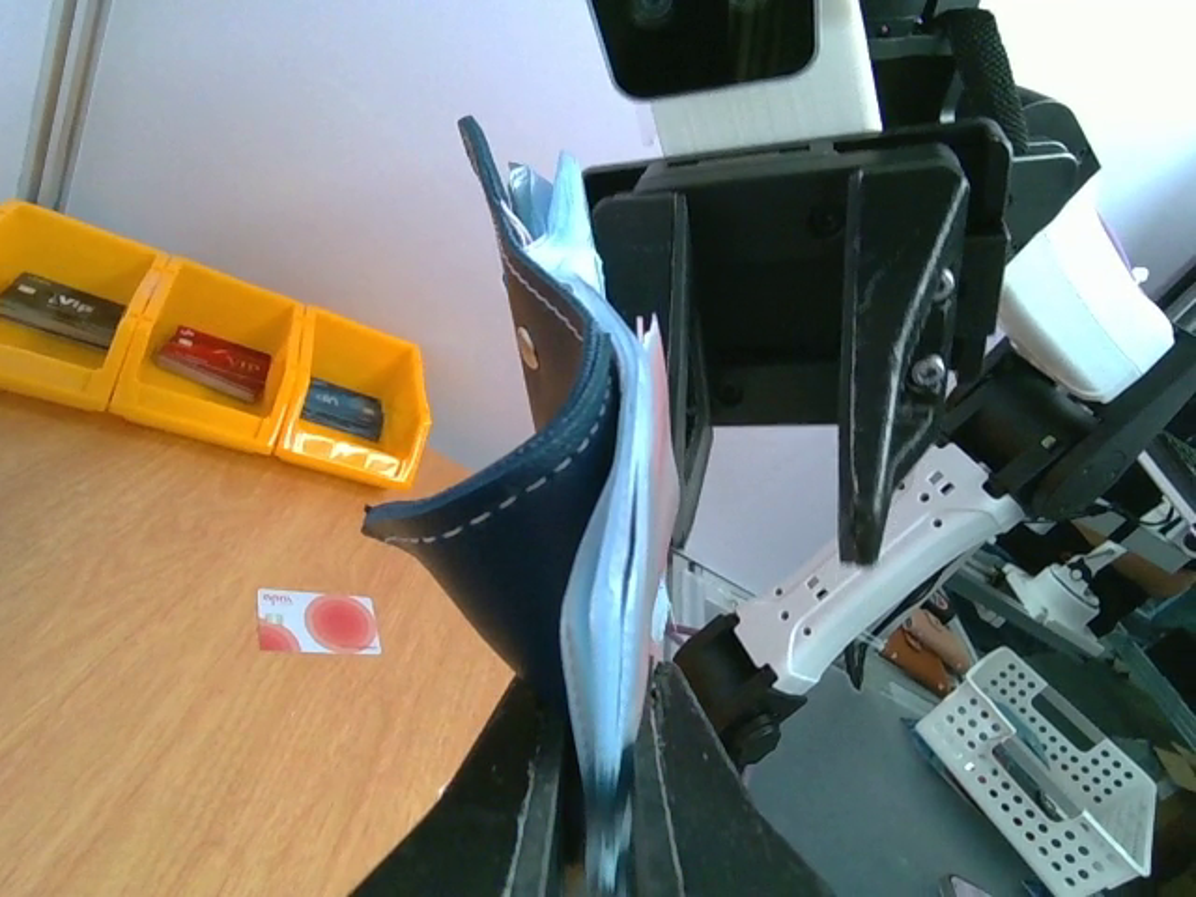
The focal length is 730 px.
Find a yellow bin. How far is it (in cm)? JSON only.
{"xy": [363, 359], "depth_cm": 75.2}
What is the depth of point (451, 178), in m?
0.705
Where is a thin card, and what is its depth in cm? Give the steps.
Pixel: (296, 621)
Edge pixels: (259, 619), (377, 624)
Size in the image = √((377 − 259)² + (624 − 619)²) = 118 px
Actual size ≈ 8.3 cm
Distance = focal length × actual size ÷ size in the image = 730 × 8.3 ÷ 118 = 51.3 cm
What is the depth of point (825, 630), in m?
0.481
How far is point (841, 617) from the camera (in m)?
0.479
